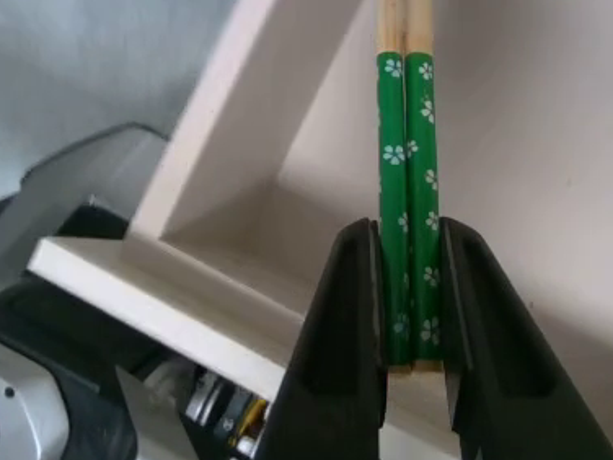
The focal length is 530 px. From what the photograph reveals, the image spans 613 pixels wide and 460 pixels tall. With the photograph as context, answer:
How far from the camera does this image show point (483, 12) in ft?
1.354

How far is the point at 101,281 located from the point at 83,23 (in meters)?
0.765

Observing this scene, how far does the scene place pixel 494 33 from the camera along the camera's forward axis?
41.0 cm

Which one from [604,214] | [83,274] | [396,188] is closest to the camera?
[396,188]

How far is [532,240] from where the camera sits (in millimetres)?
395

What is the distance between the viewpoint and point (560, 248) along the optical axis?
0.391 meters

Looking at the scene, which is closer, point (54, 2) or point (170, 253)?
point (170, 253)

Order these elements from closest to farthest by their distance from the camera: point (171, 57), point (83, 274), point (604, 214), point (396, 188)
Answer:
point (396, 188) < point (83, 274) < point (604, 214) < point (171, 57)

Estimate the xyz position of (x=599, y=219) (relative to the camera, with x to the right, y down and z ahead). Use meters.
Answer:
(0.224, -0.008, 0.387)

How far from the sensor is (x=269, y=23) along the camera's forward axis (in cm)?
32.6

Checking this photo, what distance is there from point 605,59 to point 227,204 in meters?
0.307

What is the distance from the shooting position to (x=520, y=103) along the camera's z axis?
1.325 feet

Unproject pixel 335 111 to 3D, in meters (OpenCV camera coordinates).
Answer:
(0.024, -0.094, 0.430)

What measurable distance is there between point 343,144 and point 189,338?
0.735 feet

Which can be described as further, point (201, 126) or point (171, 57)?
point (171, 57)

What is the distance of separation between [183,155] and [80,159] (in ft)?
1.240

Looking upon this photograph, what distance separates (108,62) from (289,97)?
603 mm

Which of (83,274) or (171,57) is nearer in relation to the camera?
(83,274)

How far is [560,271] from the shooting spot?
1.277 ft

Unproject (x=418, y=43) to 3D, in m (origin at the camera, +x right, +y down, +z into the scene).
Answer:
(0.031, -0.051, 0.145)

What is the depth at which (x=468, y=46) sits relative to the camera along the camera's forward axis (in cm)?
41.5

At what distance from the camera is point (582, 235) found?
38.8cm

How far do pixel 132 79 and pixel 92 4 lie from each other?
13.9 cm
